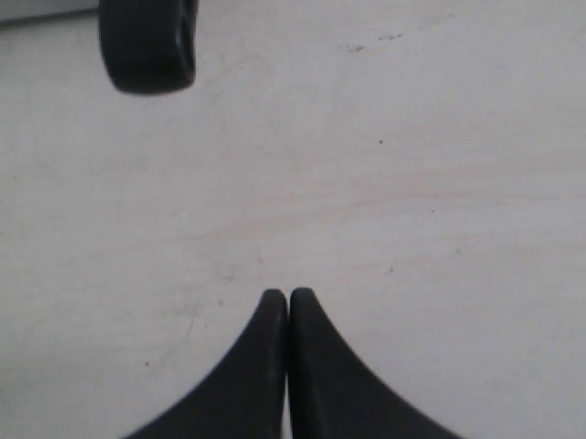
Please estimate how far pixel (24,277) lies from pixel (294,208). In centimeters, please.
About 10.9 cm
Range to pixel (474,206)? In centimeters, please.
About 17.7 cm
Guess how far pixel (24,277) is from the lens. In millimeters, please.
About 179 mm
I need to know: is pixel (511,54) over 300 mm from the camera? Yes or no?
No
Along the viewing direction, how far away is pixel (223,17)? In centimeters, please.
About 21.6 cm
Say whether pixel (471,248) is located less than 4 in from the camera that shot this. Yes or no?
No
